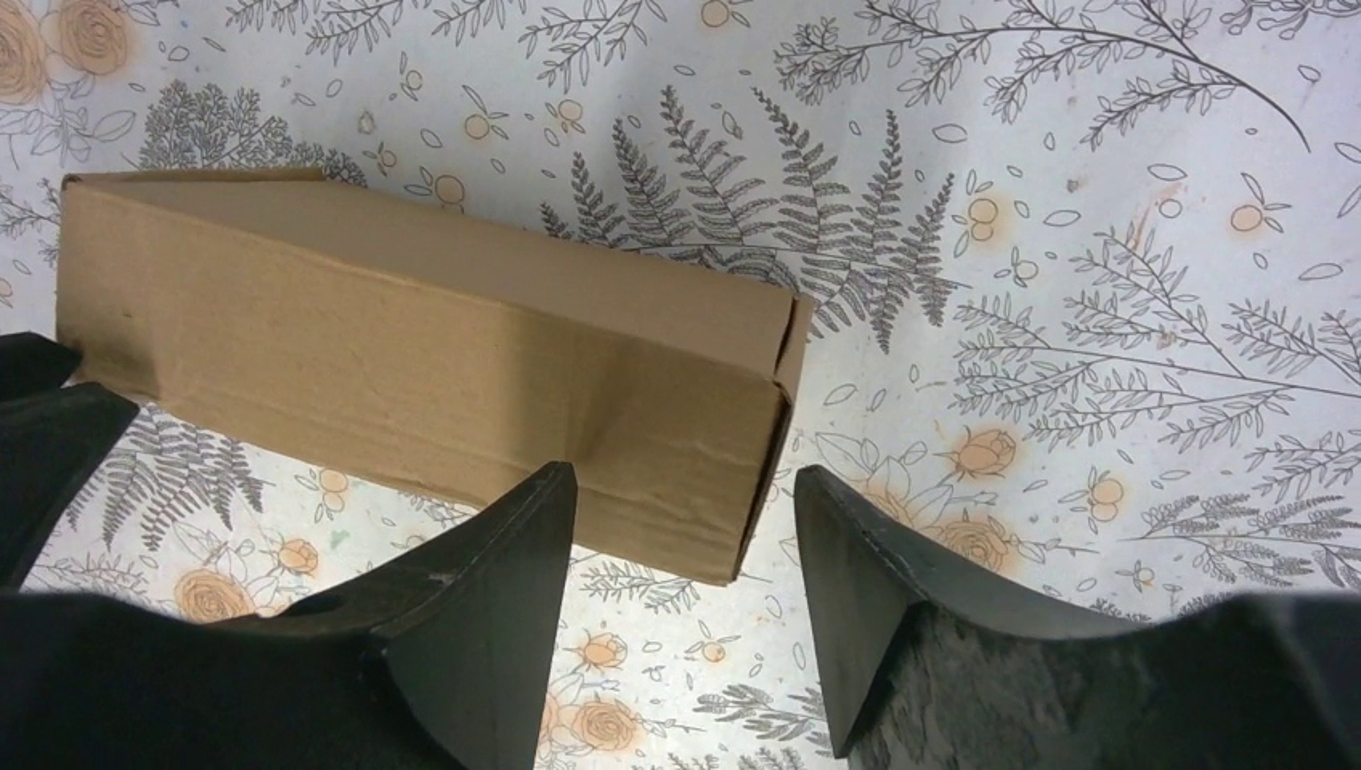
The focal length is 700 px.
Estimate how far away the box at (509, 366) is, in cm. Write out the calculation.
Real size ≈ 17.9 cm
Opposite edges: (62, 234), (780, 446)
Size in the image = √((780 - 62)² + (446 - 234)²) = 749 px
Depth = focal length × real size / size in the image = 700 × 17.9 / 749 = 16.7 cm
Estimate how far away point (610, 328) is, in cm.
15.0
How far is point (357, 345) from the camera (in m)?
0.159
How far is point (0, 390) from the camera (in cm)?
16.2
